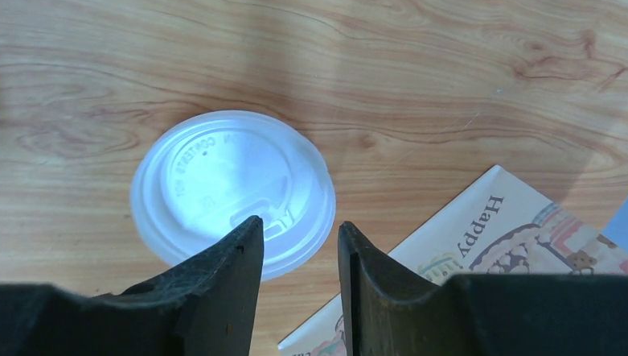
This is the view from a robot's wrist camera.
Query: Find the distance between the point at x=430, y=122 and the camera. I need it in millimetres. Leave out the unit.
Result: 197
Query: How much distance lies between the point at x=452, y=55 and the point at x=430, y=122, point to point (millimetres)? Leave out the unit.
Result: 36
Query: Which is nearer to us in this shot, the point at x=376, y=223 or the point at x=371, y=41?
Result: point at x=371, y=41
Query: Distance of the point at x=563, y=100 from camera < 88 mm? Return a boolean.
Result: false
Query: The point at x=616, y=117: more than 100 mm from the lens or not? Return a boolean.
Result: true
